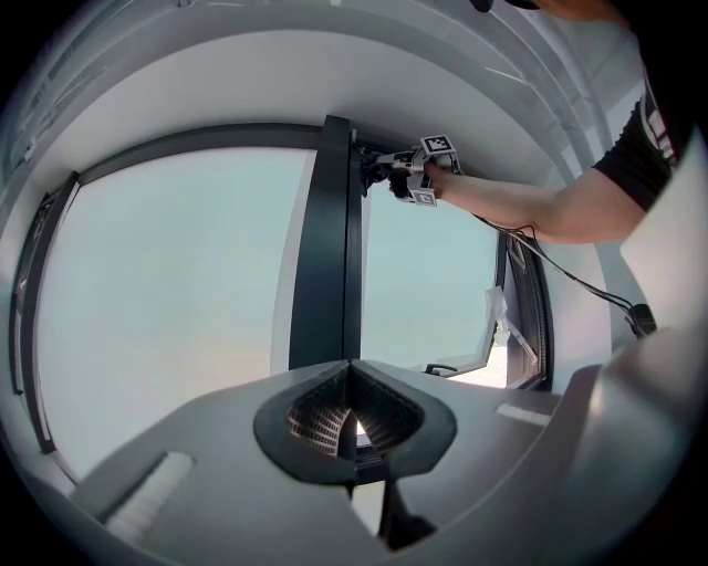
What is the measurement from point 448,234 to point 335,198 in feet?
1.766

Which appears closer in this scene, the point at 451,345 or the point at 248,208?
the point at 248,208

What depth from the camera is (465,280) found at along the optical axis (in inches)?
25.67

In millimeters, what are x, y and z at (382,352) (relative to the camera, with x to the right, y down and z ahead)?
(109, 256, 579)

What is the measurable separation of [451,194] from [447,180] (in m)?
0.032

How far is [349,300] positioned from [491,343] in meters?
0.866

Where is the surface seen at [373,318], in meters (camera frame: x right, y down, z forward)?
(0.072, 0.126, 0.563)

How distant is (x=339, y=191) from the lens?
0.308 meters

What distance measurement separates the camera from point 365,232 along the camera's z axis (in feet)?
1.758

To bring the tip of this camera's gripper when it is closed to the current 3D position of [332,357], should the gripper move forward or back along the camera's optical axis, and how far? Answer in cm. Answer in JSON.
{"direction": "forward", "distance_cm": 12.0}

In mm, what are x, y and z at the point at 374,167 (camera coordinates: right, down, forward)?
(55, -289, 369)

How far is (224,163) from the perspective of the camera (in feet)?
1.334

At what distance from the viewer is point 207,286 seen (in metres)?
0.377

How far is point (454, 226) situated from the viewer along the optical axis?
628mm

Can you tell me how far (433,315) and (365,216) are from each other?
458 millimetres

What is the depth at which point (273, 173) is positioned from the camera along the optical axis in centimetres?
44.6

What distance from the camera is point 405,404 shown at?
0.062m

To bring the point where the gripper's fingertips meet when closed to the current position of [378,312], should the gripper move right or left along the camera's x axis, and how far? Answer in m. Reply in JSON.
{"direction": "right", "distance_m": 0.083}

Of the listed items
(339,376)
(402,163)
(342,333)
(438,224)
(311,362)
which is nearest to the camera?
(339,376)

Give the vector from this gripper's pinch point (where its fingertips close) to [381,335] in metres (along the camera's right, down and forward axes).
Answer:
(0.094, 0.136, 0.464)

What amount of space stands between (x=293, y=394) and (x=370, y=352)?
1.795ft

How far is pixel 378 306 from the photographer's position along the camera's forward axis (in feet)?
1.853

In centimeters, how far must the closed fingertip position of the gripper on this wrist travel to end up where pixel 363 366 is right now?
1.4

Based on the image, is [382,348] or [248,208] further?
[382,348]

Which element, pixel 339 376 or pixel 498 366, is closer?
pixel 339 376

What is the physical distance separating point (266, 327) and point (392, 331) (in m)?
0.416

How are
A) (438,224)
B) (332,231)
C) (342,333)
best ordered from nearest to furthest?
(342,333), (332,231), (438,224)
